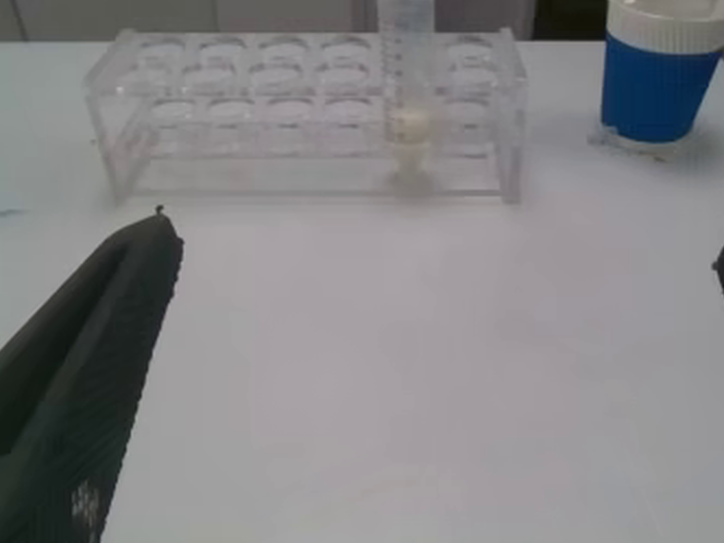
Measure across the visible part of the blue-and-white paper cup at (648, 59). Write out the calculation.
True size ≈ 6.3 cm
Edge pixels: (608, 57), (717, 64)
Apparent size = sqrt((717 - 608)^2 + (64 - 57)^2) = 109 px
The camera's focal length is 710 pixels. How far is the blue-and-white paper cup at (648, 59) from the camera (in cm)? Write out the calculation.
Depth = focal length * true size / apparent size = 710 * 6.3 / 109 = 41.0 cm
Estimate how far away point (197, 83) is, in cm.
39.9
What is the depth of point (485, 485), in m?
0.27
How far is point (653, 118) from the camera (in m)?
0.44
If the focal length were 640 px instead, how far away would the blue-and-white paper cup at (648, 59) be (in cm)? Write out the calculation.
Depth = focal length * true size / apparent size = 640 * 6.3 / 109 = 37.0 cm
